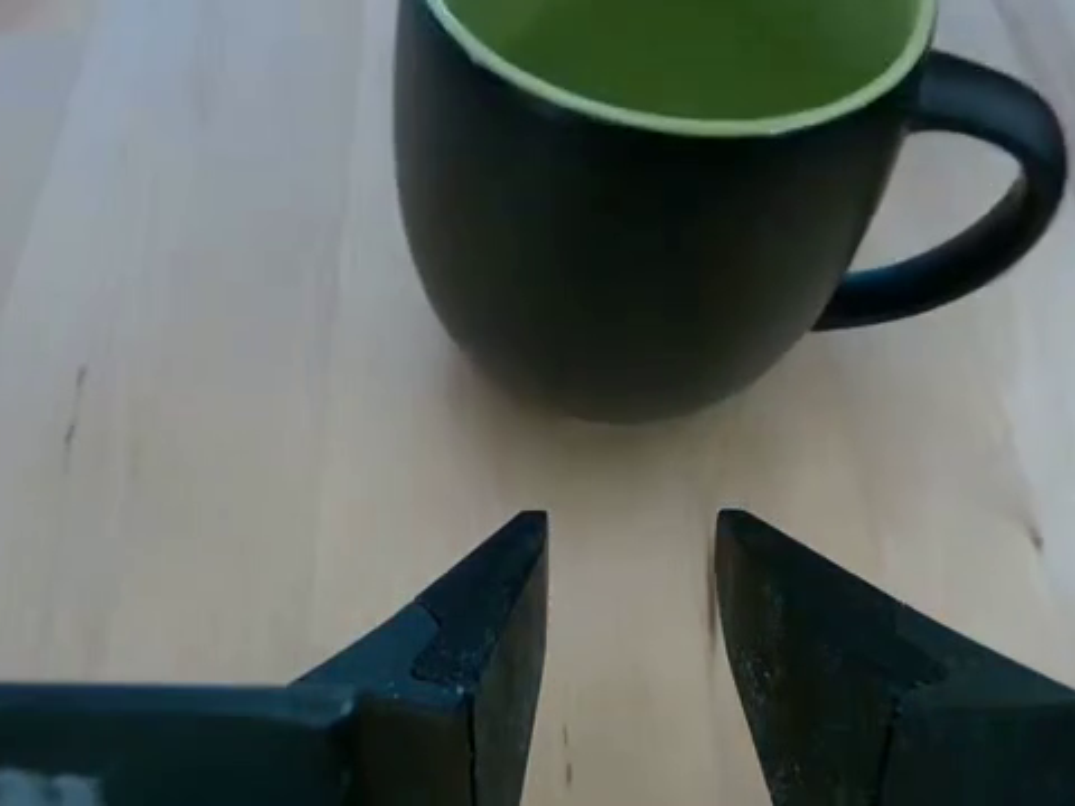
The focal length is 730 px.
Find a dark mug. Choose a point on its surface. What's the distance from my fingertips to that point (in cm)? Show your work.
Where the fingertips would meet: at (628, 537), depth ≈ 11.0 cm
Dark mug: at (648, 142), depth ≈ 10.0 cm
Forward = object depth − fingertip depth = 10.0 − 11.0 = -1.0 cm
Right of the fingertips ≈ 0.2 cm
Down from the fingertips ≈ -5.6 cm
Straight-line distance = √(forward² + right² + down²) = √((-1.0)² + 0.2² + (-5.6)²) = 5.7 cm
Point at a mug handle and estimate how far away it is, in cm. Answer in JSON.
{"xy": [982, 104], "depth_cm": 12.6}
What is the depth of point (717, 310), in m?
0.127
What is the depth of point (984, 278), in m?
0.152
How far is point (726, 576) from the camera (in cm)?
9.8
